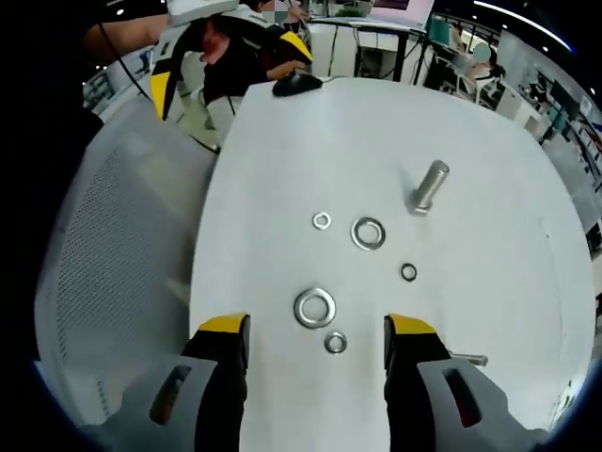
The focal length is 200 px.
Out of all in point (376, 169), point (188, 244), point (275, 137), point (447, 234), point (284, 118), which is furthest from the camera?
point (284, 118)

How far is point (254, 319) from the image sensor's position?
0.157 meters

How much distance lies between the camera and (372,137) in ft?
0.840

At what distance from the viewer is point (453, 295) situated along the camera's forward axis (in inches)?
5.97

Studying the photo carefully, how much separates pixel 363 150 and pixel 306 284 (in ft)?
0.613

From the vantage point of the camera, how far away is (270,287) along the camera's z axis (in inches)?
6.67

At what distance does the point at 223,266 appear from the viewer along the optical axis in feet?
0.592

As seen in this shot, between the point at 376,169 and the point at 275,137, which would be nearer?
the point at 376,169

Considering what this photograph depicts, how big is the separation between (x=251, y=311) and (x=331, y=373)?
8.7cm

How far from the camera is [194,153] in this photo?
8.93 inches

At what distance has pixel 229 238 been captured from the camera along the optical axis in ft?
0.637

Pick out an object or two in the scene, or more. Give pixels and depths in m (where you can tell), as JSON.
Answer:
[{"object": "large bolt", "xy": [428, 186], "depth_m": 0.161}, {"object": "large washer", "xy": [313, 308], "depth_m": 0.160}, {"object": "small washer", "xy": [335, 342], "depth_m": 0.145}, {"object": "small bolt", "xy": [470, 358]}]

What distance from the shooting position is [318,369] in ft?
0.443

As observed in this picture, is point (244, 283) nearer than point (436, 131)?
Yes

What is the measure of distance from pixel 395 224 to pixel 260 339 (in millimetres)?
169

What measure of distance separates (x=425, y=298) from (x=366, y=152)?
19.1cm

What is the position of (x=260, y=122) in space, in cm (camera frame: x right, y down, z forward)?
(-7.8, -17.9, 29.0)

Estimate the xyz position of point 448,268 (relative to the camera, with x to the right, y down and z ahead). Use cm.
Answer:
(14.3, 3.8, 16.5)
